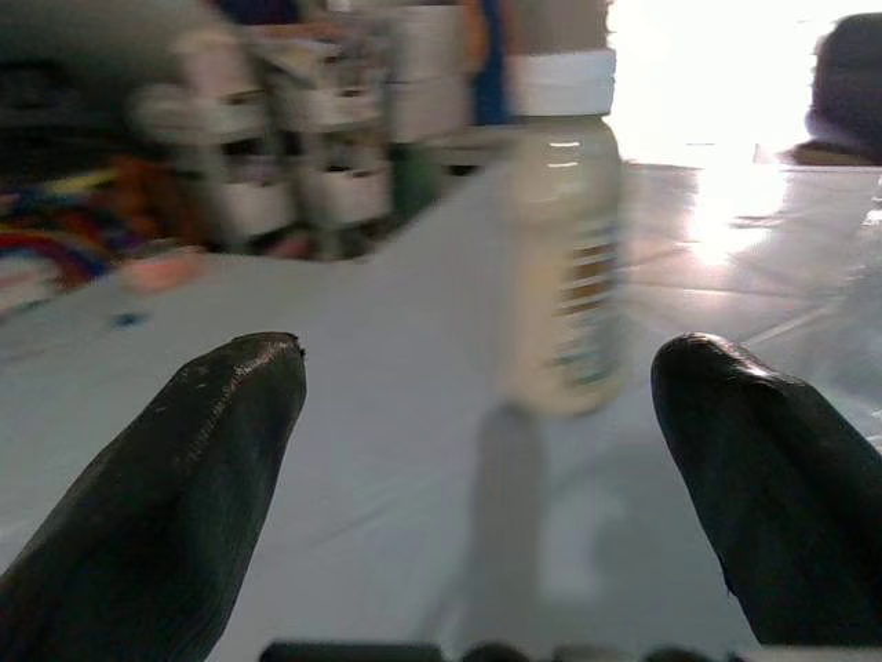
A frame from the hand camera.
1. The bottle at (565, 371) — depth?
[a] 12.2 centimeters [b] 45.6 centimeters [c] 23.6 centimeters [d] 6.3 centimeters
c
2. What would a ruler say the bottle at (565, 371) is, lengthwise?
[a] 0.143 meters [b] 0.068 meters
a
